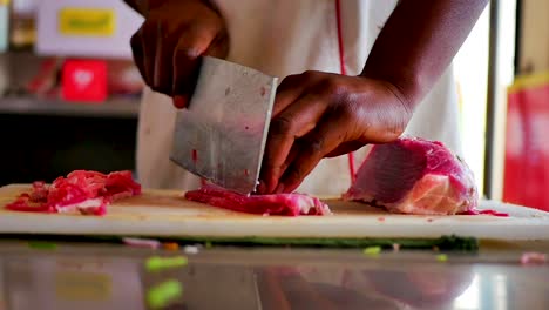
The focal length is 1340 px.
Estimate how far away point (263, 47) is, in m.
1.777
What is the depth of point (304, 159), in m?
1.457
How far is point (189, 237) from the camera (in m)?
1.344
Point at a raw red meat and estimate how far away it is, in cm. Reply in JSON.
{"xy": [259, 202], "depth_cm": 145.1}
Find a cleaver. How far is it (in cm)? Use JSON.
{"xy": [225, 125], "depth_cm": 153.3}
